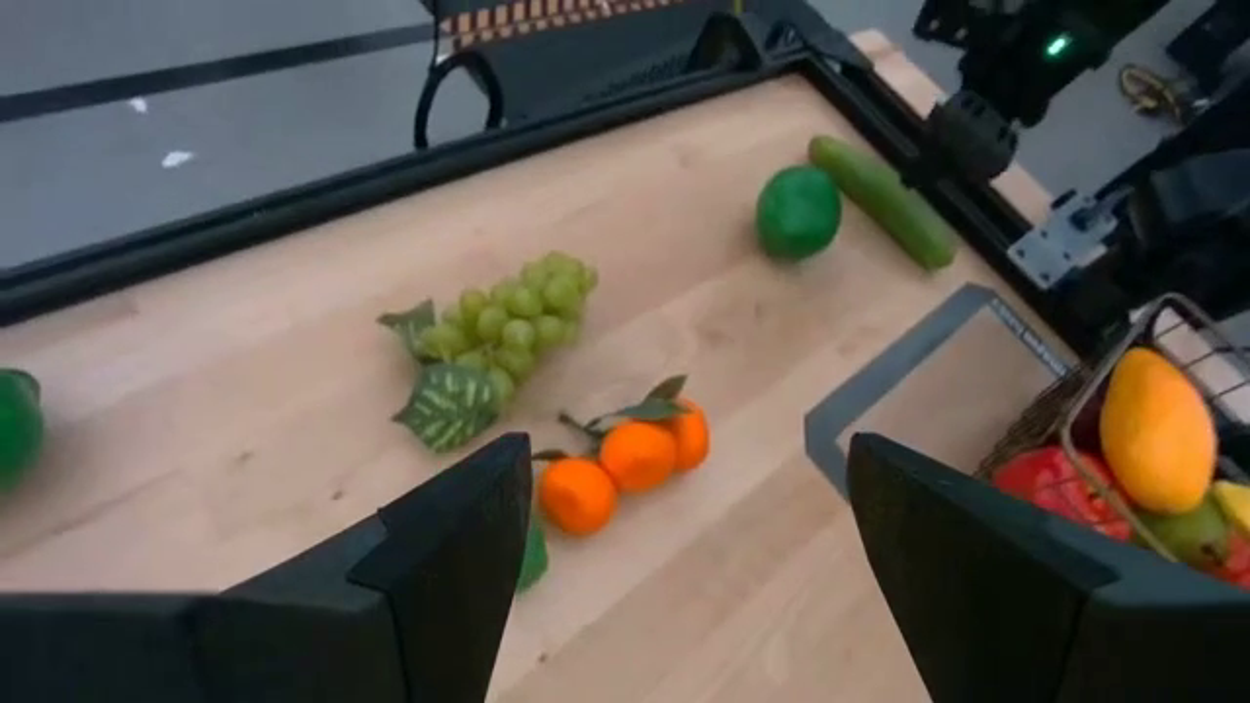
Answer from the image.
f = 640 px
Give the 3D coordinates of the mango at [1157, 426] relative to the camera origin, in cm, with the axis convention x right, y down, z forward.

(33.1, 4.3, 39.3)

